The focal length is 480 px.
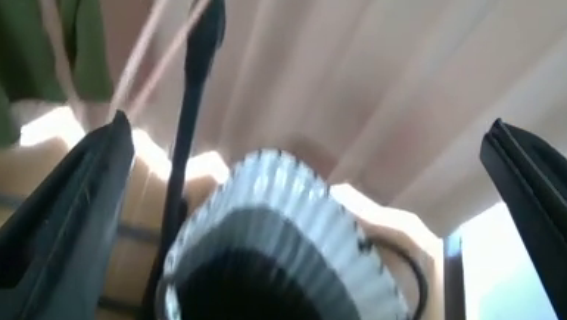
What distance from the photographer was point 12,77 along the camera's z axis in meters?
0.73

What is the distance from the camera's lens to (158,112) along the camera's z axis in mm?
819

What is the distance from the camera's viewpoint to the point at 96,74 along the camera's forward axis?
2.421 ft

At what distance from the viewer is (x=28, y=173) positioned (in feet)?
3.08

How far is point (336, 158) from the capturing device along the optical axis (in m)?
0.93
